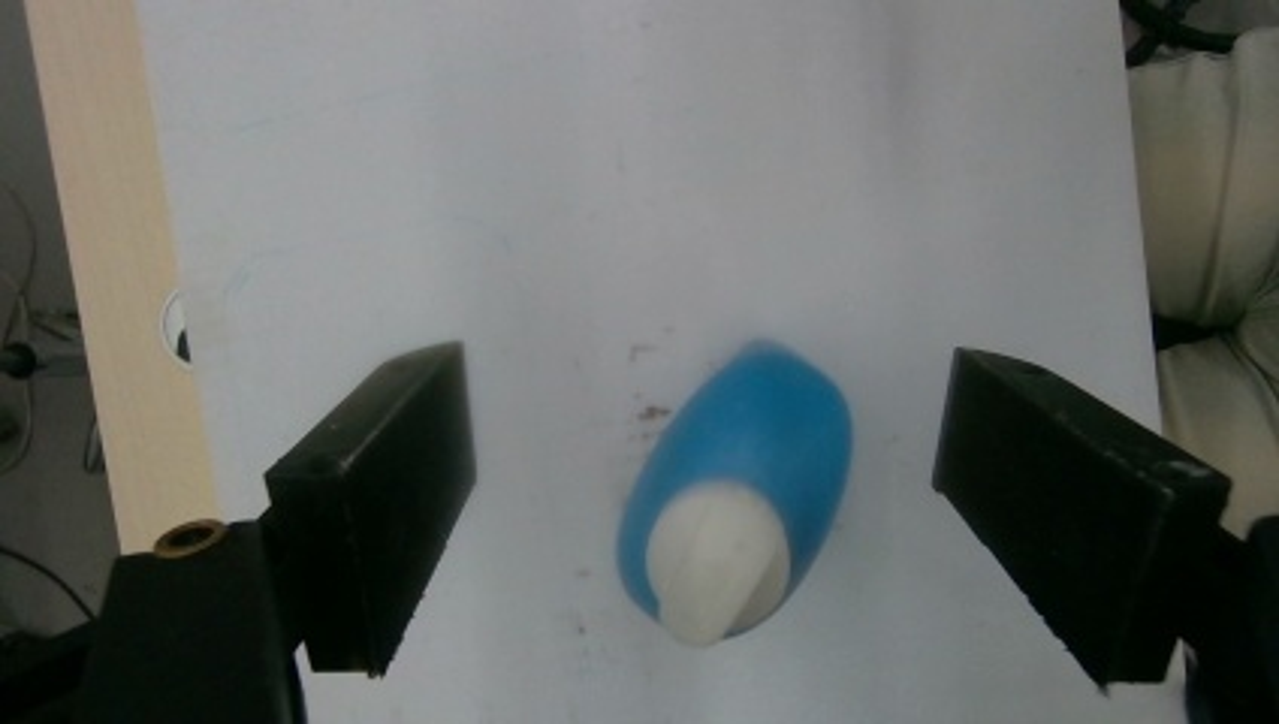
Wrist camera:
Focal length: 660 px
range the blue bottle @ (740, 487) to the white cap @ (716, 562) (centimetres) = 2.2
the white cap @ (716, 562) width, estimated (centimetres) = 3.1
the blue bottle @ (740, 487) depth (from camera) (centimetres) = 15.5
